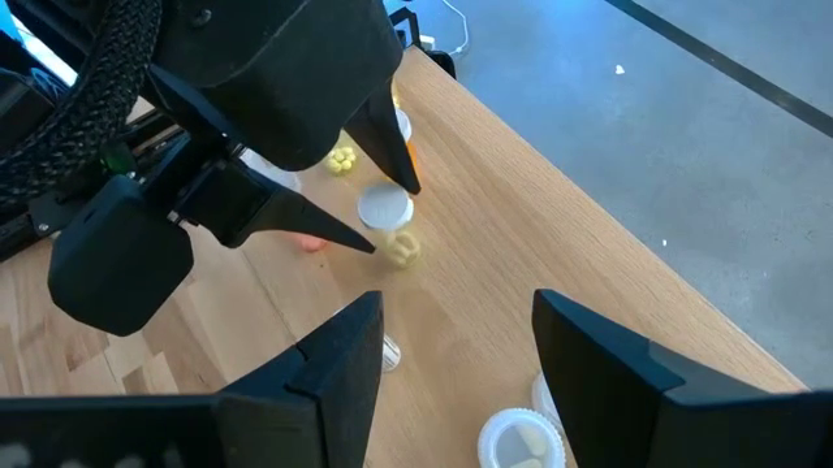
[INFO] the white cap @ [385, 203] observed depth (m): 0.205
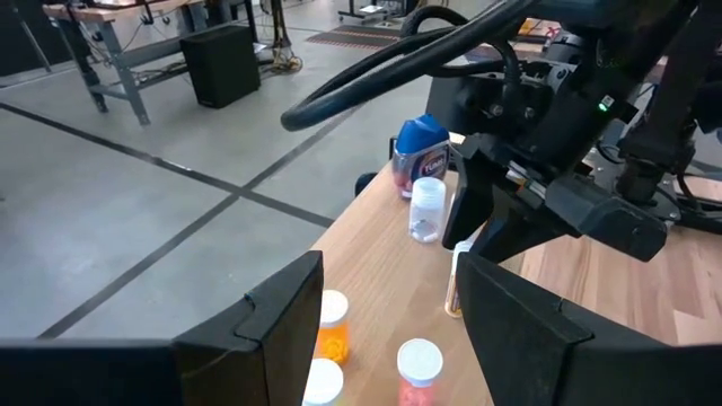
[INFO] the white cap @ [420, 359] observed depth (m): 0.210
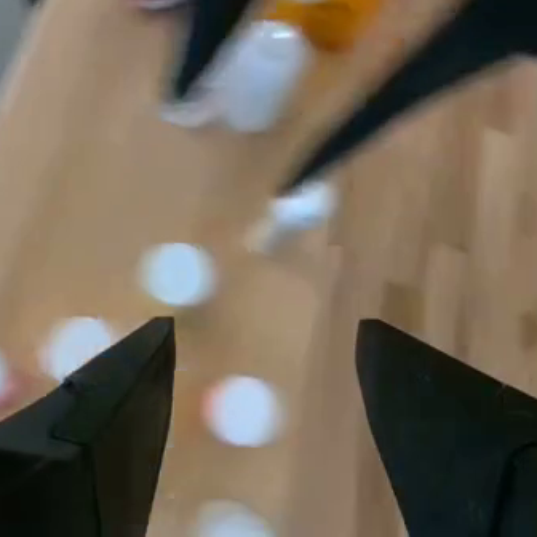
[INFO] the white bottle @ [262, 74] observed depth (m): 0.256
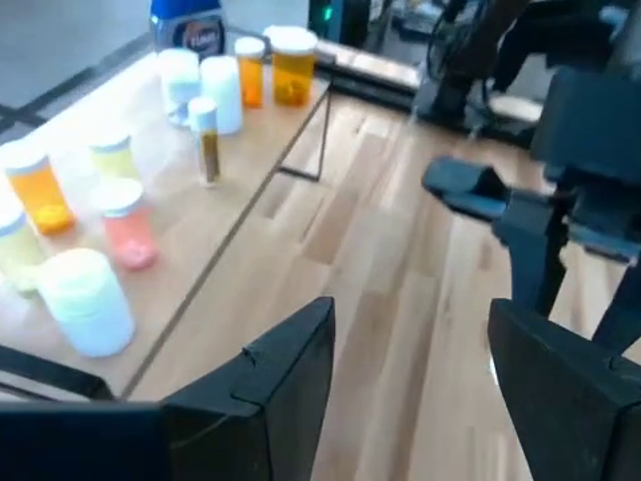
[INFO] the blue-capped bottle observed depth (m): 0.406
